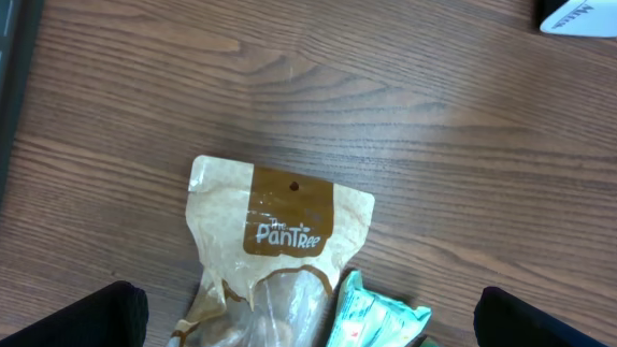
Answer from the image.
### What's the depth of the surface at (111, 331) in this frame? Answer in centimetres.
~8.2 cm.

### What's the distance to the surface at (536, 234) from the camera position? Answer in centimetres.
~31.6 cm.

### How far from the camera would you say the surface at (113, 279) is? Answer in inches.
~11.6 in.

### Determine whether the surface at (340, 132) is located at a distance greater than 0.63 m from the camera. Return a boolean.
False

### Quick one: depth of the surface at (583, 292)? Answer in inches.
~12.6 in.

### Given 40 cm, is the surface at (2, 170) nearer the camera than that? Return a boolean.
True

